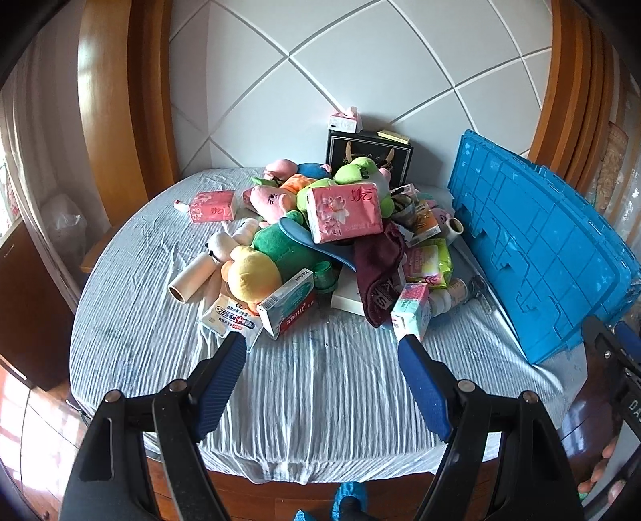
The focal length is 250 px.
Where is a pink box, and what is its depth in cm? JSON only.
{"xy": [343, 210], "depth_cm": 36.5}
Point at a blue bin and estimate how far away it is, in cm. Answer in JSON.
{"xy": [508, 205], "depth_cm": 40.8}
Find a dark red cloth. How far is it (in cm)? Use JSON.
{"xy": [377, 254], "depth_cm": 39.4}
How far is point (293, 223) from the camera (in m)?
0.393
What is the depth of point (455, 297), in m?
0.408
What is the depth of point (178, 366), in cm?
31.0
